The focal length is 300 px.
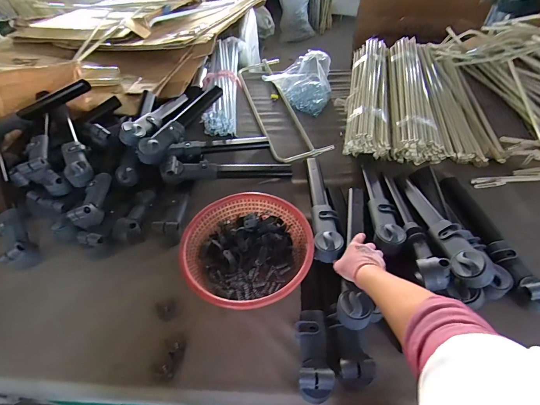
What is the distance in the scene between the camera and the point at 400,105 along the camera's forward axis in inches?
41.00

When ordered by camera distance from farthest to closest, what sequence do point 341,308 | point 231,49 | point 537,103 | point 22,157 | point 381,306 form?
1. point 231,49
2. point 537,103
3. point 22,157
4. point 341,308
5. point 381,306

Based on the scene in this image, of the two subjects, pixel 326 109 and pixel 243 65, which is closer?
pixel 326 109

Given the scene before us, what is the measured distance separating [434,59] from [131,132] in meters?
1.203

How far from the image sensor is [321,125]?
113.2cm

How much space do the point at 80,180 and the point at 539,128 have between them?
4.632ft

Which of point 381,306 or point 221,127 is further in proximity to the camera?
point 221,127

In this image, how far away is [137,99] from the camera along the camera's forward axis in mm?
1117

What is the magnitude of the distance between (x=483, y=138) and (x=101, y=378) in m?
1.365

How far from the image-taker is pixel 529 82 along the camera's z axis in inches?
44.63

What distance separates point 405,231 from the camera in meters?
0.701

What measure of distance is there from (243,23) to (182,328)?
1.536m

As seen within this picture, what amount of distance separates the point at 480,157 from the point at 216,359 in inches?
36.17

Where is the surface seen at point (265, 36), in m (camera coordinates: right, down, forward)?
(-0.035, -1.241, 2.264)

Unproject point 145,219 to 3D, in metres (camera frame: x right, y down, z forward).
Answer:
(-0.349, 0.049, 0.856)

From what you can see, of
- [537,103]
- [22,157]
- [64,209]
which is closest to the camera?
[64,209]

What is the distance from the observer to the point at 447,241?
2.191ft

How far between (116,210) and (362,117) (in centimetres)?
80.4

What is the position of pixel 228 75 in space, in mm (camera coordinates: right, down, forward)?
(-175, -539, 1283)

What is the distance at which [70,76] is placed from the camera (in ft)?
3.634

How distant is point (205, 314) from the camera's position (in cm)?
71.0

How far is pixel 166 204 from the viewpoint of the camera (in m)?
0.889
